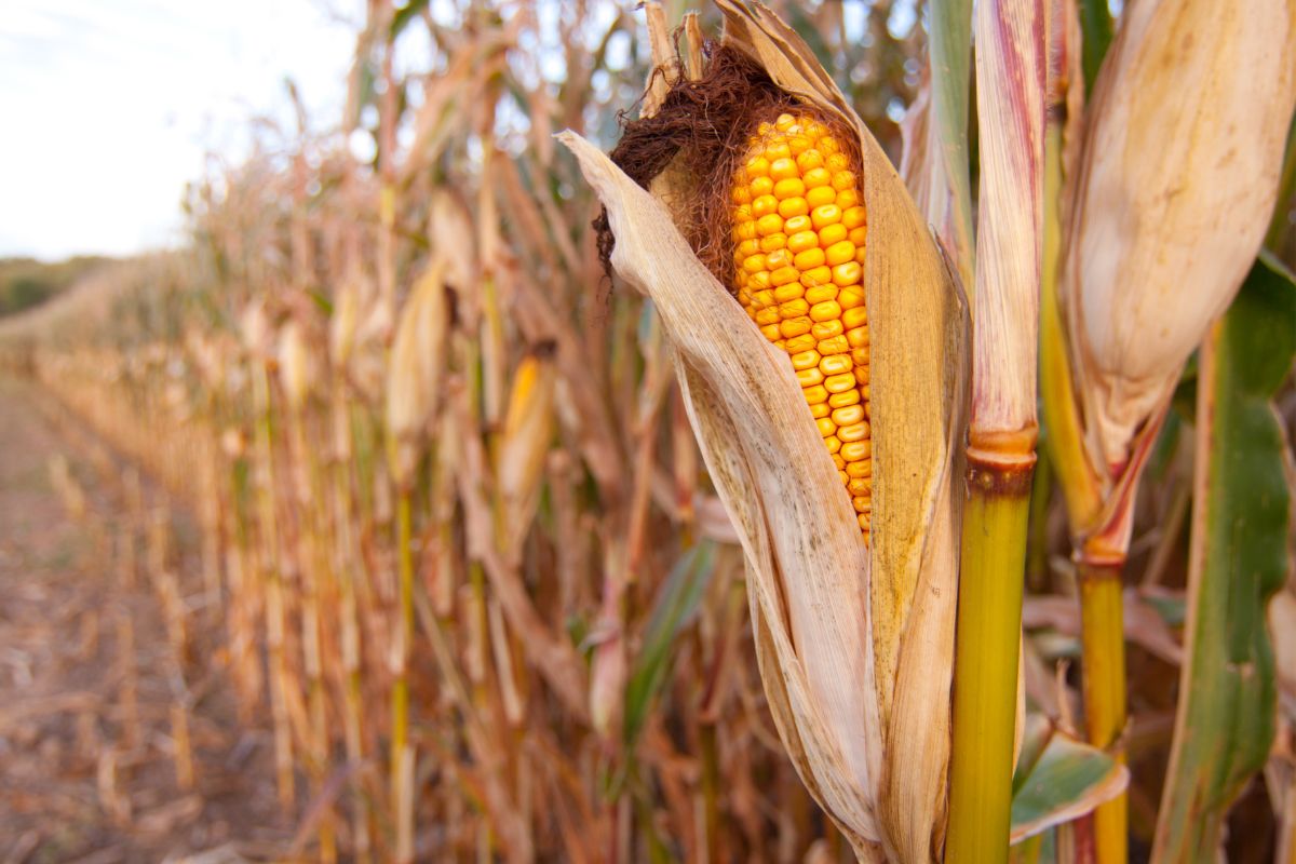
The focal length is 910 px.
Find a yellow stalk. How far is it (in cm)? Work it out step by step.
Pixel: (272, 584)
Edges: (257, 363), (287, 806)
Size in the image = sqrt((287 - 257)^2 + (806 - 363)^2) = 444 px
Real size: about 70.3 cm
Distance from the camera = focal length * real size / size in the image = 910 * 70.3 / 444 = 144.1 cm
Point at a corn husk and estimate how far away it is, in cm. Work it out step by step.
Pixel: (415, 372)
Edges: (396, 483), (433, 264)
Size in the image = sqrt((433 - 396)^2 + (483 - 264)^2) = 222 px
Real size: about 21.9 cm
Distance from the camera = focal length * real size / size in the image = 910 * 21.9 / 222 = 89.8 cm
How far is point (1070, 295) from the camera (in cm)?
46.3
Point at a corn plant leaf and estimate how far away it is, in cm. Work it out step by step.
Pixel: (663, 635)
Edges: (628, 752), (702, 541)
Size in the image = sqrt((702 - 628)^2 + (752 - 541)^2) = 224 px
Real size: about 18.4 cm
Distance from the camera = focal length * real size / size in the image = 910 * 18.4 / 224 = 74.8 cm
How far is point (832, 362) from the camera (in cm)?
39.6
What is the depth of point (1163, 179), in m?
0.430
